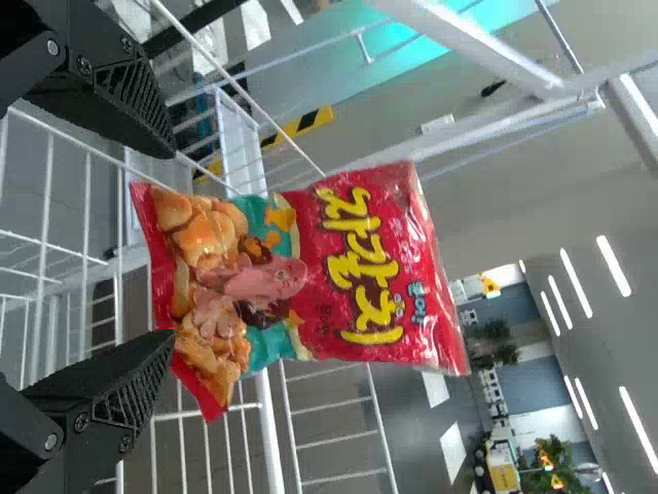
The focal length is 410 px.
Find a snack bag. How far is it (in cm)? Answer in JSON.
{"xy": [323, 272], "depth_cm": 26.1}
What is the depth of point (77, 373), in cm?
12.7
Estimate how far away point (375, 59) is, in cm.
160.4
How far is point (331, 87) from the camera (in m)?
1.721
